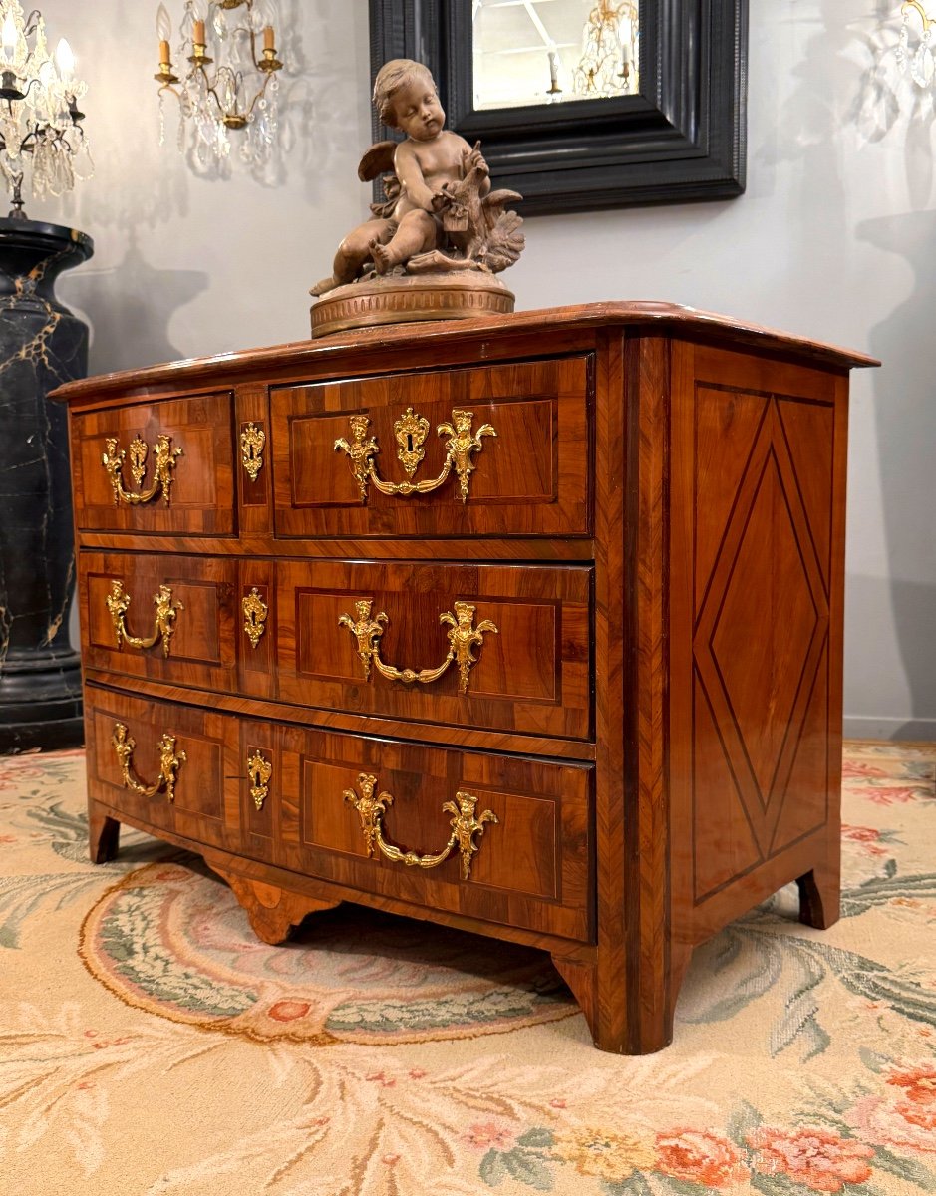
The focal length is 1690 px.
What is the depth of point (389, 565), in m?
2.42
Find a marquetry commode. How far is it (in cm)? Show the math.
Pixel: (481, 632)
Endpoints: (81, 572), (840, 680)
Span in pixels = √((840 - 81)² + (680 - 572)²) = 767 px
True span ≈ 109.0 cm
Distance = focal length × true span / span in pixels = 1690 × 109.0 / 767 = 240.2 cm
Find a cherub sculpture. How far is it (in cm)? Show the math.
Pixel: (427, 192)
Endpoints: (410, 59), (434, 271)
Span in pixels = √((434 - 410)² + (271 - 59)²) = 213 px
True span ≈ 33.9 cm
Distance = focal length × true span / span in pixels = 1690 × 33.9 / 213 = 269.0 cm
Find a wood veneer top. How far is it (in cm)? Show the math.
Pixel: (468, 330)
Endpoints: (49, 396), (875, 360)
Span in pixels = √((875 - 49)² + (396 - 360)²) = 827 px
True span ≈ 115.0 cm
Distance = focal length × true span / span in pixels = 1690 × 115.0 / 827 = 235.0 cm
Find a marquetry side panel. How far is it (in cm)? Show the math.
Pixel: (752, 614)
Endpoints: (747, 891), (757, 360)
Span in pixels = √((757 - 747)² + (891 - 360)²) = 531 px
True span ≈ 75.7 cm
Distance = focal length × true span / span in pixels = 1690 × 75.7 / 531 = 240.9 cm
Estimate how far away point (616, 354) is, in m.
2.18
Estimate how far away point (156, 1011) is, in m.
2.42
